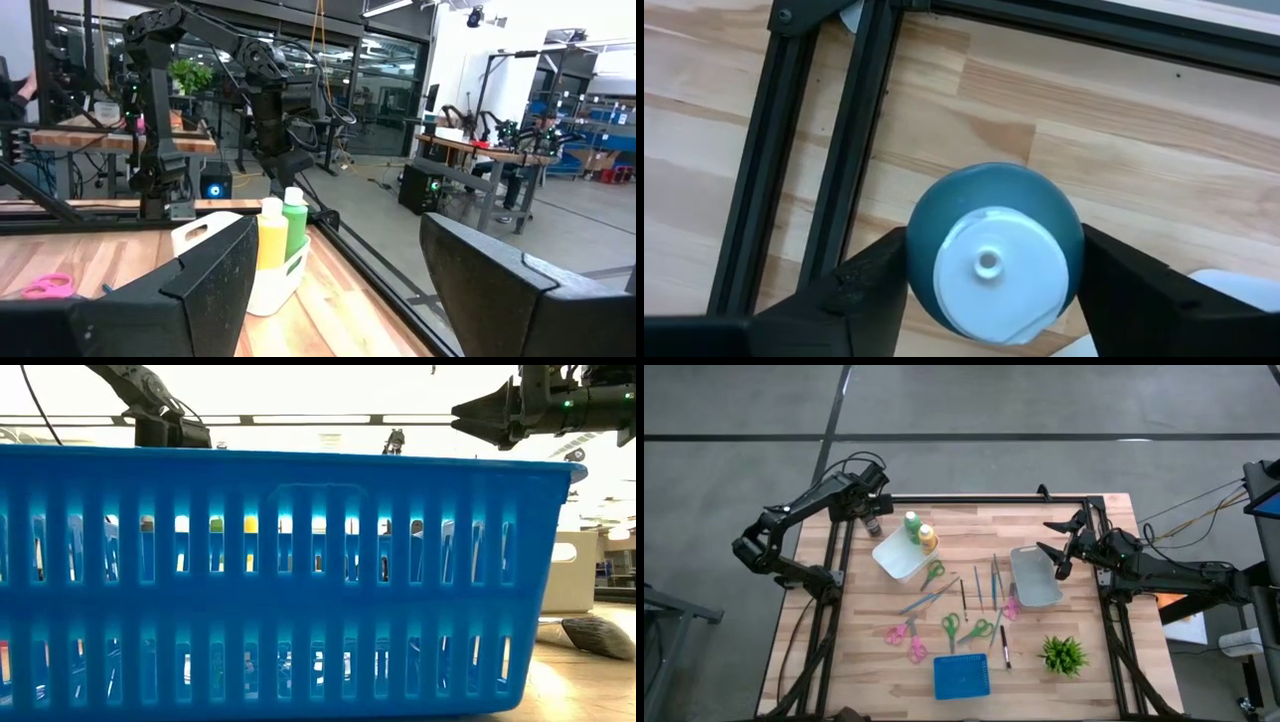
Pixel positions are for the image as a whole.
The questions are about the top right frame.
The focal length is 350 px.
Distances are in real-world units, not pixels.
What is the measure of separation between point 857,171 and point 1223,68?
23.7 centimetres

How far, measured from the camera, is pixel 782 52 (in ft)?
0.724

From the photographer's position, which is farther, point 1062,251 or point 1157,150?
point 1157,150

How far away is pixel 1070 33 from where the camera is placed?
0.740 feet

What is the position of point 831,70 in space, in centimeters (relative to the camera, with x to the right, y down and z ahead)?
(-8.9, -7.4, 23.7)

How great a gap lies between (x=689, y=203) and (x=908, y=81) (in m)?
0.176

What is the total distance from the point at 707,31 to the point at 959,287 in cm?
27.3

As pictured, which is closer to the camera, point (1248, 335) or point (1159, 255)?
point (1248, 335)

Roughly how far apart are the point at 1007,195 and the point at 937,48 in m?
0.174

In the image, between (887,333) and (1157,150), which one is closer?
(887,333)

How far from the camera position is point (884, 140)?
0.772 ft

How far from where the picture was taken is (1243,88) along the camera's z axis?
0.224 meters

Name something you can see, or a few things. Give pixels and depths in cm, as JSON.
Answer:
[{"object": "dark grey bottle", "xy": [993, 264], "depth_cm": 7.9}]

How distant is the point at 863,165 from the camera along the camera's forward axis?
0.229 meters

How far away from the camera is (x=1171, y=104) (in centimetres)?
22.6

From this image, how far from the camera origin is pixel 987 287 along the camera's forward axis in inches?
3.12

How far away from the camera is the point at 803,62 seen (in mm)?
228

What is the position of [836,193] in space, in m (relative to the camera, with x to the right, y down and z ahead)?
(-0.078, 0.010, 0.219)
